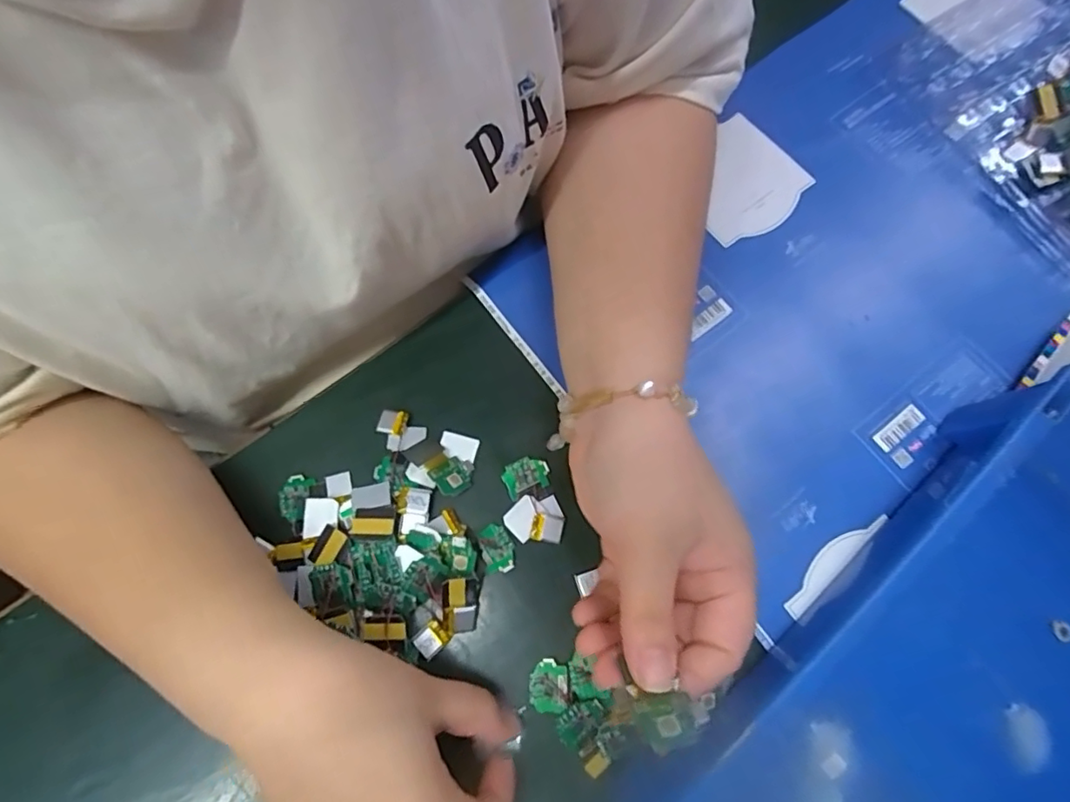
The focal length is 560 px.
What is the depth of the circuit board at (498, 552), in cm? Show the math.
Endpoints: (494, 523), (494, 573)
Real size ≈ 2.7 cm
Size in pixels = 573 - 523 = 50 px
Depth = focal length * real size / size in pixels = 560 * 2.7 / 50 = 30.2 cm
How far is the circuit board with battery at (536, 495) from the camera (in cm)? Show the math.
Endpoints: (533, 457), (533, 541)
Real size ≈ 4.6 cm
Size in pixels = 541 - 457 = 84 px
Depth = focal length * real size / size in pixels = 560 * 4.6 / 84 = 30.7 cm
